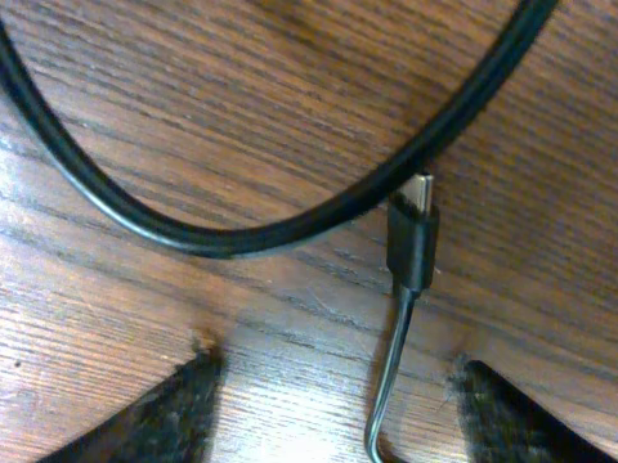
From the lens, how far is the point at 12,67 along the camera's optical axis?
0.067 m

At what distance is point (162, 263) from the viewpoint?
0.086 m

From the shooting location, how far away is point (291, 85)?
0.219ft

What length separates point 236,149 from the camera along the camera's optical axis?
7.3 centimetres

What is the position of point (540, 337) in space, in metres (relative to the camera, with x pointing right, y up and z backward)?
(0.054, -0.025, -0.092)

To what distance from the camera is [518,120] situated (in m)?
0.067

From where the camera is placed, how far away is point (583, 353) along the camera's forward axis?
0.094 m

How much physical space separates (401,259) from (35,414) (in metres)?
0.102

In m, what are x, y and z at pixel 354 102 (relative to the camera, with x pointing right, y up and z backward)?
(0.008, 0.021, -0.067)

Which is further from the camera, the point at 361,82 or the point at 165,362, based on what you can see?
the point at 165,362

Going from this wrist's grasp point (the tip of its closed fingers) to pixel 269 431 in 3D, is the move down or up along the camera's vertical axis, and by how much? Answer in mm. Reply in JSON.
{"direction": "down", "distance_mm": 20}

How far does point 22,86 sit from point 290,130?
0.041 metres

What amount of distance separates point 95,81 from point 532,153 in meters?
0.073

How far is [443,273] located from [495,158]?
26 mm

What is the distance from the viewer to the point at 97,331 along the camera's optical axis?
3.78 inches

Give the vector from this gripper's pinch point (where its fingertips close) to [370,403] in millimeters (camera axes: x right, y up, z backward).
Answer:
(8, -10, -11)

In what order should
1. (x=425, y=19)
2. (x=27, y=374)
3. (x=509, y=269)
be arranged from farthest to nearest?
(x=27, y=374), (x=509, y=269), (x=425, y=19)

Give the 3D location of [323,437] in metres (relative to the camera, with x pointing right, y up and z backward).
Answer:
(0.004, -0.056, -0.114)

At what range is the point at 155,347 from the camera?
0.098m

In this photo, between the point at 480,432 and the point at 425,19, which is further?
the point at 480,432

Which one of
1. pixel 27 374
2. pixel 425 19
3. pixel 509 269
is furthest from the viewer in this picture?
pixel 27 374

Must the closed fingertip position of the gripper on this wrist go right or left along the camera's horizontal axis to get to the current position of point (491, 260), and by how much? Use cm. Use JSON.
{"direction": "right", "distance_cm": 2.9}

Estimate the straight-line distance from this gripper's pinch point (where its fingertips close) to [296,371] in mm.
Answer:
12

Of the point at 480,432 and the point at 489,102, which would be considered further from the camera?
the point at 480,432

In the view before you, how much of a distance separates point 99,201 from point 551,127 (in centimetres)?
7.9

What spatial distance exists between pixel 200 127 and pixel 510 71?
0.166 ft

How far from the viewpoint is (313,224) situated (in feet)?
0.253
